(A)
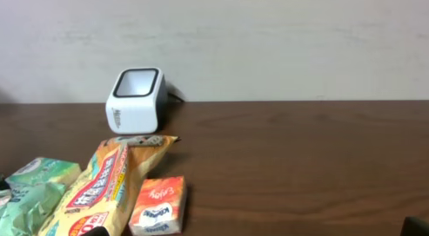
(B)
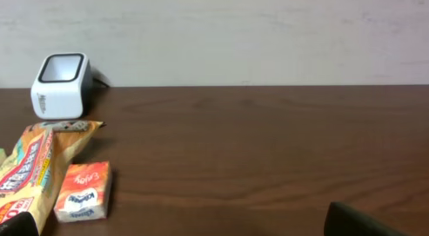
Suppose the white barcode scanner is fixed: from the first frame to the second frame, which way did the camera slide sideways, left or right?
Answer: right
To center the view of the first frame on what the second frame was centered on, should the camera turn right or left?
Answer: right
